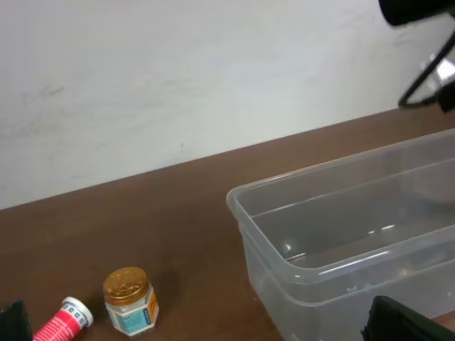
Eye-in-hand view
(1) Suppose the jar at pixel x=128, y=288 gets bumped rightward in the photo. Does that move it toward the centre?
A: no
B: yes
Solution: B
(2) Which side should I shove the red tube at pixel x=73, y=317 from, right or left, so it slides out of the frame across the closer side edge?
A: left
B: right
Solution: B
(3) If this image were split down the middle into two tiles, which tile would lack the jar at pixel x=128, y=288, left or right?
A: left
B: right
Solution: B
